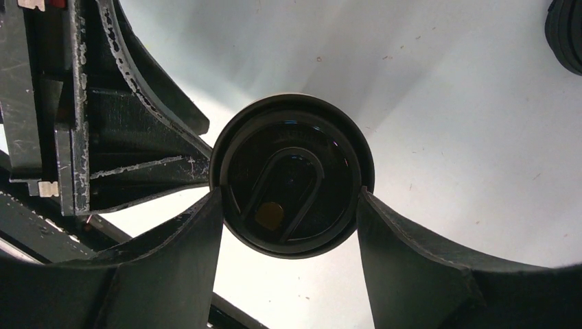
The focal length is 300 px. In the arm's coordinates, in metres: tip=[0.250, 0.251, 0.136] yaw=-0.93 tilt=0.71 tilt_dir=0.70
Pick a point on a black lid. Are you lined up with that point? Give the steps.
Black lid: pixel (292, 164)
Where the gripper would land if lowered straight down: (290, 198)
Gap right in the image ≈ 0.002 m
Gap up in the image ≈ 0.017 m
Image right, in the arm's axes = (cos(yaw), sin(yaw)) = (cos(-0.93), sin(-0.93)) = (0.598, -0.802)
Image up, in the arm's axes = (-sin(yaw), cos(yaw)) = (0.802, 0.598)
Move = gap right × image right + gap up × image up = 0.002 × (0.598, -0.802) + 0.017 × (0.802, 0.598) = (0.015, 0.009) m
Target = tip + move = (0.250, 0.251) + (0.015, 0.009) = (0.265, 0.260) m
Length of the move = √(0.015² + 0.009²) = 0.017 m
Lined up (within 0.02 m)? 0.017 < 0.02, so yes
